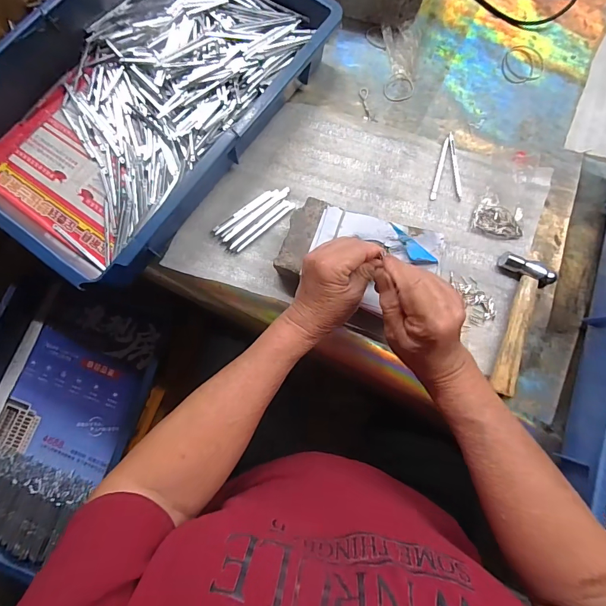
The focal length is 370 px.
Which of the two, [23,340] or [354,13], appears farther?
[23,340]

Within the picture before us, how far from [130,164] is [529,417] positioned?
0.536m

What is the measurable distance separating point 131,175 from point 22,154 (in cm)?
14.1

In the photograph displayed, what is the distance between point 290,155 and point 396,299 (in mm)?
256

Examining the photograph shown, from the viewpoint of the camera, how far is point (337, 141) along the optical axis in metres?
0.451

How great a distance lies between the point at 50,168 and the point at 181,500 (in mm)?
401

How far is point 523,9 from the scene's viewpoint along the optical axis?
18.97 inches

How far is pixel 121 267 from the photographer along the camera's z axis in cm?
34.8

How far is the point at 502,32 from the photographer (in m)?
0.477

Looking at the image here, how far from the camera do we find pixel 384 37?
18.18 inches

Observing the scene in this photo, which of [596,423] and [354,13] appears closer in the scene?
[596,423]

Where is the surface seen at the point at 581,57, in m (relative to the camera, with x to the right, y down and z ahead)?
(0.378, -0.334, 0.476)

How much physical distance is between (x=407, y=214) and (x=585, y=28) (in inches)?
15.05

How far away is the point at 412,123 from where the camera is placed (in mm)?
458

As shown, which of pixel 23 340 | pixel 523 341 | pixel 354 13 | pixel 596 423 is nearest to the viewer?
pixel 596 423

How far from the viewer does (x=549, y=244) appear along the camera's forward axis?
1.459 feet

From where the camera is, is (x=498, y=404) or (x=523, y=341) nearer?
(x=498, y=404)

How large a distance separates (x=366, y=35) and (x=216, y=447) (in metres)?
0.536

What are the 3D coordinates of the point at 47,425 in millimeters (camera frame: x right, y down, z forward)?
(-437, 204, 644)

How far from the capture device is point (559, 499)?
0.292 metres

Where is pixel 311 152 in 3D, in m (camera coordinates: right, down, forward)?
(0.010, -0.192, 0.450)

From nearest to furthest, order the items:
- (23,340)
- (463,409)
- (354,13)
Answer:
(463,409), (354,13), (23,340)

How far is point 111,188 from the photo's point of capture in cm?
42.7
